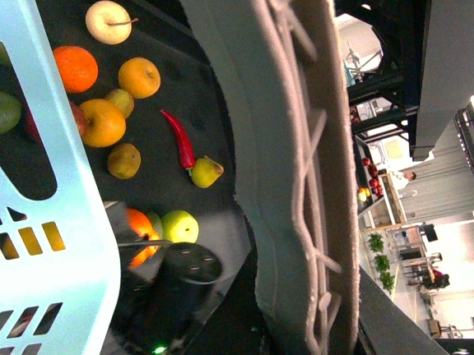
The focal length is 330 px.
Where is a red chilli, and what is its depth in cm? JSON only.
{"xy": [187, 159], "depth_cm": 76.7}
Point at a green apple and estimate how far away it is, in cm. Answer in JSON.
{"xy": [179, 225], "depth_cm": 62.9}
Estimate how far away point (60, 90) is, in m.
0.199
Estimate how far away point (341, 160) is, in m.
0.063
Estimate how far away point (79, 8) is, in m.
0.615
